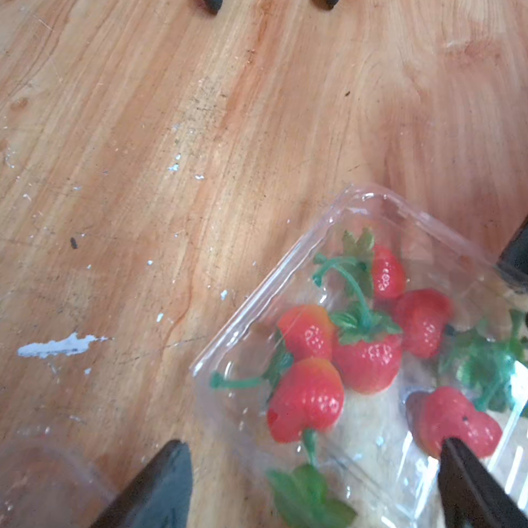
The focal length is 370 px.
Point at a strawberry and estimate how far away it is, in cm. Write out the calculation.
Pixel: (467, 426)
Opposite edges: (421, 405), (486, 456)
Size in the image = √((486 - 421)² + (456 - 405)²) = 83 px
Actual size ≈ 2.9 cm
Distance from the camera = focal length · actual size / size in the image = 370 · 2.9 / 83 = 12.9 cm
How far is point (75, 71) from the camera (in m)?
0.214
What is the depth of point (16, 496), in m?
0.123
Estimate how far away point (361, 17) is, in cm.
25.8
